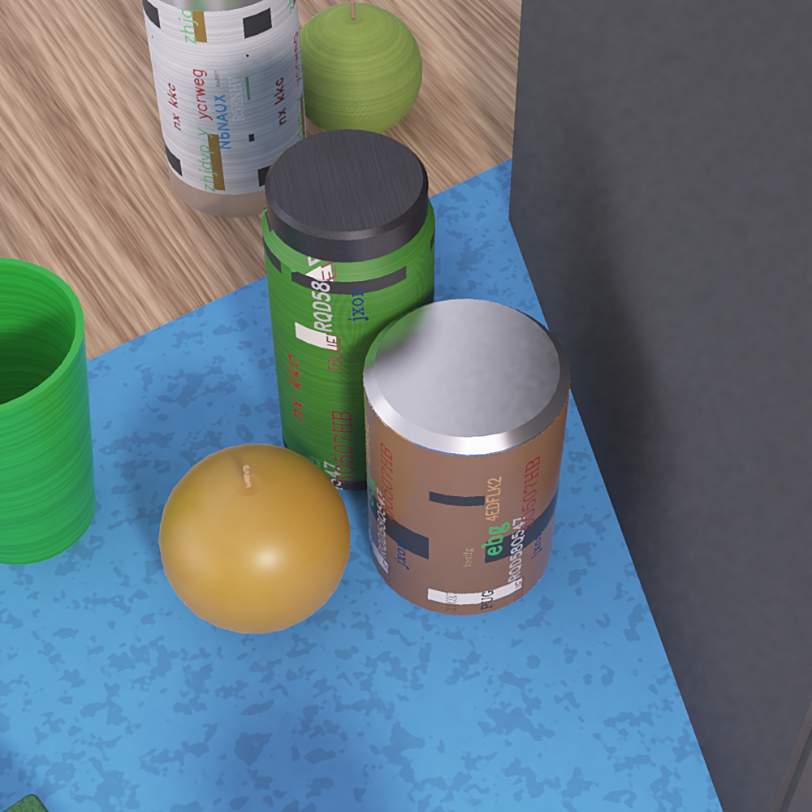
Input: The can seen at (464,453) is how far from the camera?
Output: 545 mm.
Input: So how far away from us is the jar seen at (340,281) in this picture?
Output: 567 mm.
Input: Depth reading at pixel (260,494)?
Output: 582 mm.
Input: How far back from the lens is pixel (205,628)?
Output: 624 mm.
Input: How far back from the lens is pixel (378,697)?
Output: 604 mm.
